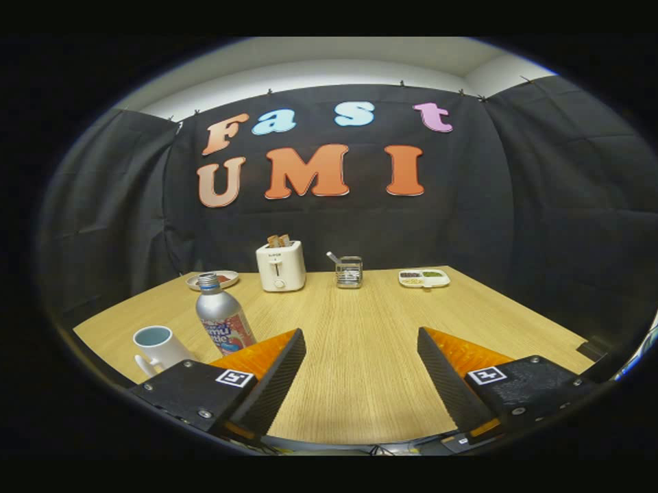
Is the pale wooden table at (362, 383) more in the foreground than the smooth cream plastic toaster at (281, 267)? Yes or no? yes
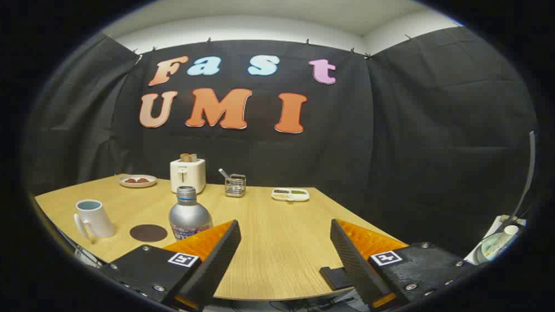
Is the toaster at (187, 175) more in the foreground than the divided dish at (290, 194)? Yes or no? yes
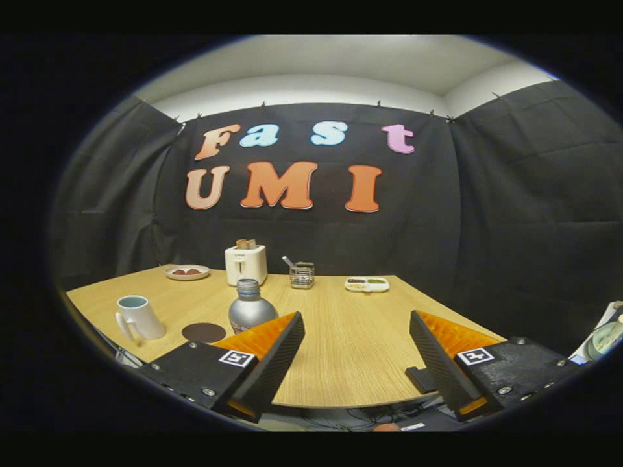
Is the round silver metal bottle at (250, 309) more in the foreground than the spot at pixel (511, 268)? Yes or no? yes
